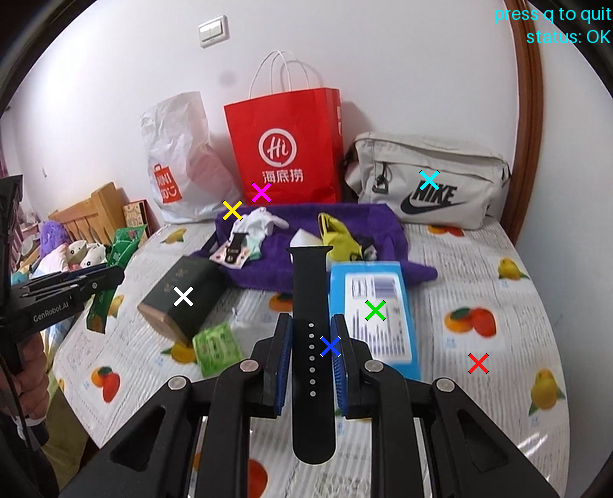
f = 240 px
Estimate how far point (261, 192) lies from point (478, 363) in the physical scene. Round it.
53 cm
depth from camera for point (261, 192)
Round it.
53 cm
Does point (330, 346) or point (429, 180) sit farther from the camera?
Point (429, 180)
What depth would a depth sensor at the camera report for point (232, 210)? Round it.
50 cm
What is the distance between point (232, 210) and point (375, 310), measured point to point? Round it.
40 cm
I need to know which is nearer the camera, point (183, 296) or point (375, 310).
Point (375, 310)
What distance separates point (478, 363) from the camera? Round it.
21 cm
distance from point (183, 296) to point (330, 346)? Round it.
24 cm
